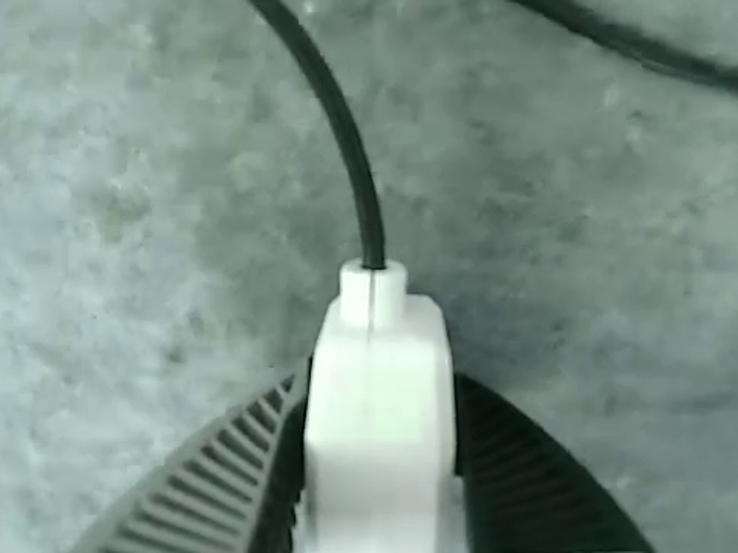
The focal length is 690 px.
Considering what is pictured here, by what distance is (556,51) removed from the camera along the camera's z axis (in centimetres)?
12.4

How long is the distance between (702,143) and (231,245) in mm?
91

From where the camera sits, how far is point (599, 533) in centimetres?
8.6

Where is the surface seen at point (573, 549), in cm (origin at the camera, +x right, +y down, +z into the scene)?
(2.5, 3.3, 8.3)

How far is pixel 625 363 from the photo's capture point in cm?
13.9

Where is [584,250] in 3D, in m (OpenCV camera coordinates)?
(0.042, -0.005, 0.134)

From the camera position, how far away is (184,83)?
12.8 centimetres

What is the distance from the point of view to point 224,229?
13.5 centimetres

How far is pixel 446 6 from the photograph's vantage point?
0.404ft

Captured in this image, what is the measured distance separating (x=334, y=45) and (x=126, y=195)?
0.160ft

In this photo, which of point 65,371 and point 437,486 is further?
point 65,371

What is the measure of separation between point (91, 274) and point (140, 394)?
2.6 cm

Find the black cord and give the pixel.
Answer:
(308, 71)

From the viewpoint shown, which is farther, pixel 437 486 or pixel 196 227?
pixel 196 227

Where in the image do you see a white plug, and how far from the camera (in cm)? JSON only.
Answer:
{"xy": [371, 484], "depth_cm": 10.8}

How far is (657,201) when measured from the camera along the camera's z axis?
130 mm

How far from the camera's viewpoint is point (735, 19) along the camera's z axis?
0.120 metres

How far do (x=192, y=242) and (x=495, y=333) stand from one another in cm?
6.3
